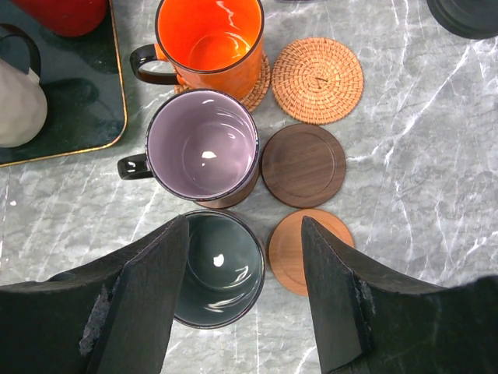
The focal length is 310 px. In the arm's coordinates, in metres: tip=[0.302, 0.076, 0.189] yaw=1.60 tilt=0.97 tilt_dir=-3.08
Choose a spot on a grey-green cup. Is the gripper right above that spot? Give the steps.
Grey-green cup: pixel (223, 276)
Going straight down, the gripper lands at: (259, 218)
Gap right in the picture ≈ -0.036 m
Gap up in the picture ≈ -0.059 m
Picture right, in the arm's axes = (cos(yaw), sin(yaw)) = (cos(1.60), sin(1.60)) = (-0.029, 1.000)
Picture up, in the arm's axes = (-sin(yaw), cos(yaw)) = (-1.000, -0.029)
Move = gap right × picture right + gap up × picture up = -0.036 × (-0.029, 1.000) + (-0.059) × (-1.000, -0.029) = (0.060, -0.034) m
New position = tip + move = (0.302, 0.076) + (0.060, -0.034) = (0.362, 0.042) m
Length of the move = √(0.060² + (-0.034)²) = 0.069 m
Lined up (within 0.02 m)? 0.069 ≥ 0.02, so no
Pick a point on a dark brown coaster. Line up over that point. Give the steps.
Dark brown coaster: pixel (303, 164)
Going straight down, the gripper lands at: (259, 218)
Gap right in the picture ≈ 0.047 m
Gap up in the picture ≈ 0.058 m
Picture right, in the arm's axes = (cos(yaw), sin(yaw)) = (cos(1.60), sin(1.60)) = (-0.029, 1.000)
Picture up, in the arm's axes = (-sin(yaw), cos(yaw)) = (-1.000, -0.029)
Move = gap right × picture right + gap up × picture up = 0.047 × (-0.029, 1.000) + 0.058 × (-1.000, -0.029) = (-0.059, 0.045) m
New position = tip + move = (0.302, 0.076) + (-0.059, 0.045) = (0.243, 0.121) m
Length of the move = √((-0.059)² + 0.045²) = 0.074 m
Lined up before the move (within 0.02 m)? 0.074 ≥ 0.02, so no
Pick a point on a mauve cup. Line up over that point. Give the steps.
Mauve cup: pixel (201, 155)
Going straight down, the gripper lands at: (259, 218)
Gap right in the picture ≈ -0.060 m
Gap up in the picture ≈ 0.066 m
Picture right, in the arm's axes = (cos(yaw), sin(yaw)) = (cos(1.60), sin(1.60)) = (-0.029, 1.000)
Picture up, in the arm's axes = (-sin(yaw), cos(yaw)) = (-1.000, -0.029)
Move = gap right × picture right + gap up × picture up = -0.060 × (-0.029, 1.000) + 0.066 × (-1.000, -0.029) = (-0.064, -0.062) m
New position = tip + move = (0.302, 0.076) + (-0.064, -0.062) = (0.238, 0.014) m
Length of the move = √((-0.064)² + (-0.062)²) = 0.089 m
Lined up before the move (within 0.02 m)? 0.089 ≥ 0.02, so no
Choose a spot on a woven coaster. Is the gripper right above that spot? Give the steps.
Woven coaster: pixel (317, 74)
Going straight down, the gripper lands at: (259, 218)
Gap right in the picture ≈ 0.063 m
Gap up in the picture ≈ 0.155 m
Picture right, in the arm's axes = (cos(yaw), sin(yaw)) = (cos(1.60), sin(1.60)) = (-0.029, 1.000)
Picture up, in the arm's axes = (-sin(yaw), cos(yaw)) = (-1.000, -0.029)
Move = gap right × picture right + gap up × picture up = 0.063 × (-0.029, 1.000) + 0.155 × (-1.000, -0.029) = (-0.157, 0.059) m
New position = tip + move = (0.302, 0.076) + (-0.157, 0.059) = (0.145, 0.135) m
Length of the move = √((-0.157)² + 0.059²) = 0.168 m
Lined up (within 0.02 m)? 0.168 ≥ 0.02, so no
